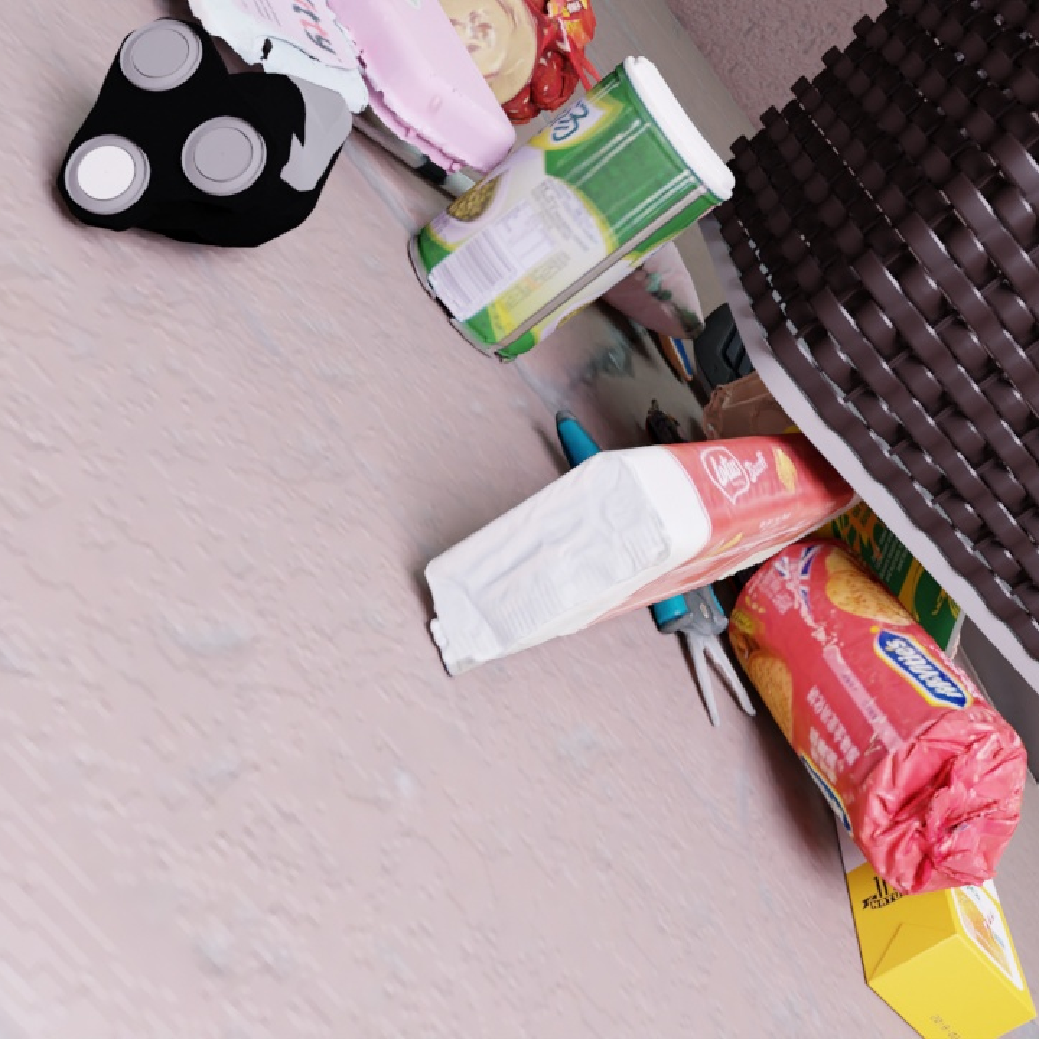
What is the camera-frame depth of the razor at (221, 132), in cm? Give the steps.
Edge pixels: (96, 98), (316, 206)
True size across the line of sight ≈ 7.4 cm
Size in pixels = sqrt((316 - 96)^2 + (206 - 98)^2) = 245 px
Focal length ≈ 1320 px
Distance from the camera = focal length * true size / size in pixels = 1320 * 7.4 / 245 = 39.9 cm
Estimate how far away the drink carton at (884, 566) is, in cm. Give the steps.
Edge pixels: (831, 521), (958, 641)
True size across the line of sight ≈ 8.3 cm
Size in pixels = sqrt((958 - 831)^2 + (641 - 521)^2) = 175 px
Distance from the camera = focal length * true size / size in pixels = 1320 * 8.3 / 175 = 62.6 cm
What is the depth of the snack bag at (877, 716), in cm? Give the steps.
Edge pixels: (778, 552), (994, 876)
True size across the line of sight ≈ 15.7 cm
Size in pixels = sqrt((994 - 778)^2 + (876 - 552)^2) = 389 px
Distance from the camera = focal length * true size / size in pixels = 1320 * 15.7 / 389 = 53.3 cm
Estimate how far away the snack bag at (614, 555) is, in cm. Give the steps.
Edge pixels: (429, 624), (840, 475)
True size across the line of sight ≈ 15.2 cm
Size in pixels = sqrt((840 - 429)^2 + (624 - 475)^2) = 437 px
Distance from the camera = focal length * true size / size in pixels = 1320 * 15.2 / 437 = 45.9 cm
